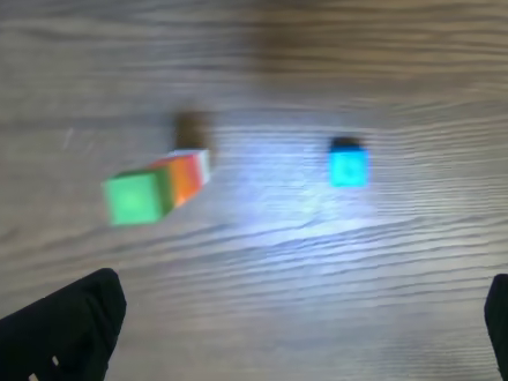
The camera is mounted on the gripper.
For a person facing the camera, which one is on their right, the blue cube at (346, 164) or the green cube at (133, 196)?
the green cube

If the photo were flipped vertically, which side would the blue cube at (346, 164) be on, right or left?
right

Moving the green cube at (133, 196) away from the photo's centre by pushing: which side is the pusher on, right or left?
right

